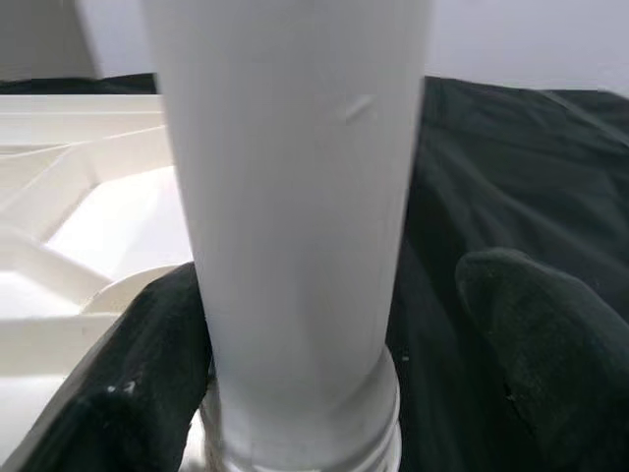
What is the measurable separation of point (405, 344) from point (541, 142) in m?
0.289

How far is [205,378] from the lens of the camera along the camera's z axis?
7.6cm

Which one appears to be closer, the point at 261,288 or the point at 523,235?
the point at 261,288

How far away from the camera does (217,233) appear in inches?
2.40

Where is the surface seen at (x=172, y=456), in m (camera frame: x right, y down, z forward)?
(-0.022, 0.035, 0.062)

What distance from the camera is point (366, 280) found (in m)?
0.060

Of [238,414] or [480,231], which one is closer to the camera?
[238,414]

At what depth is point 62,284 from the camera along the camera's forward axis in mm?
180

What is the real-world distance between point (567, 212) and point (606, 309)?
0.205 metres

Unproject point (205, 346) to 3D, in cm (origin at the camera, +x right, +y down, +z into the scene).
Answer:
(-2.1, 2.2, 7.5)

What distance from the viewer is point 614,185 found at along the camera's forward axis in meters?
0.279

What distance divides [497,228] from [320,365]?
18.3cm

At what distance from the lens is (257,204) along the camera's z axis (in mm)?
55

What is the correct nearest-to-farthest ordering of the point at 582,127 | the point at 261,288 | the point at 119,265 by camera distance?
the point at 261,288 → the point at 119,265 → the point at 582,127

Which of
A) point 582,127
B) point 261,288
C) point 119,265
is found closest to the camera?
point 261,288

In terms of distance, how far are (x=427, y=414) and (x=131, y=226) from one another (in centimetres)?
18.4

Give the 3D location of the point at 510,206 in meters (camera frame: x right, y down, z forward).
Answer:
(0.119, -0.015, 0.242)

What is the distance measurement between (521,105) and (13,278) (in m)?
0.477

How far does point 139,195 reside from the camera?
260 millimetres

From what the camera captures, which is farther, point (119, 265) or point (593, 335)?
point (119, 265)

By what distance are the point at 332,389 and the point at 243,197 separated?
0.038 metres

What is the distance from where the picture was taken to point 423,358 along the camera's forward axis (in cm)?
13.9

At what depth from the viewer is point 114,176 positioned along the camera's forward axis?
27.6 centimetres
